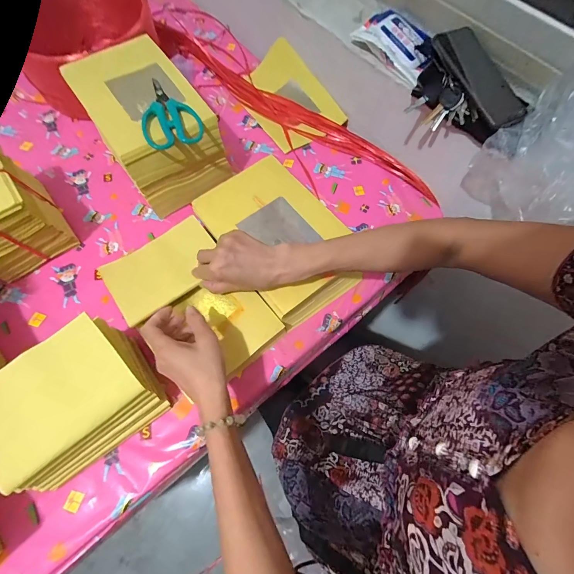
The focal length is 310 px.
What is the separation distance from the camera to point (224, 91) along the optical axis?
680 millimetres

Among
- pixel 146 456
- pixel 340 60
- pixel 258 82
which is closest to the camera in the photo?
pixel 146 456

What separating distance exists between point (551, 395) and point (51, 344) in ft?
1.517

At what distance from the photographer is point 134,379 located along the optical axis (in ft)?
1.164

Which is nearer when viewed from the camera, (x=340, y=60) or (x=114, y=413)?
(x=114, y=413)

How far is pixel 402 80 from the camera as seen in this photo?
51.2cm

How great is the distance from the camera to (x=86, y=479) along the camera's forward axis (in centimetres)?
39.1

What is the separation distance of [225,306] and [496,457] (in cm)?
33.7

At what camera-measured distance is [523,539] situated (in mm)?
167

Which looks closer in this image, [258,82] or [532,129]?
[532,129]

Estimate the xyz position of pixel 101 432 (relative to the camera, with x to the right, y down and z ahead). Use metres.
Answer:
(-0.218, 0.171, 0.361)

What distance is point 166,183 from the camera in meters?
0.505

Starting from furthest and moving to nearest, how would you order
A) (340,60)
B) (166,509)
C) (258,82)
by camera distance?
1. (166,509)
2. (258,82)
3. (340,60)

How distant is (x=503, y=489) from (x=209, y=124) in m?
0.538

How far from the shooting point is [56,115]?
636 mm

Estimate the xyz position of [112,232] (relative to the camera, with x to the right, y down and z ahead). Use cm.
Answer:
(-30.3, -9.4, 53.3)

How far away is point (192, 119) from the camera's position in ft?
1.526

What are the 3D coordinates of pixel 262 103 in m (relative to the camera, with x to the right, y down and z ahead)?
(-0.052, -0.386, 0.645)

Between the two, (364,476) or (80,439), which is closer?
(80,439)

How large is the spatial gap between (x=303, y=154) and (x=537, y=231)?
432 mm

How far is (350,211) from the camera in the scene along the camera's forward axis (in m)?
0.567

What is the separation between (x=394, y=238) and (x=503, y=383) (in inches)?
7.40

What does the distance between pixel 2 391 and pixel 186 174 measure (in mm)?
379
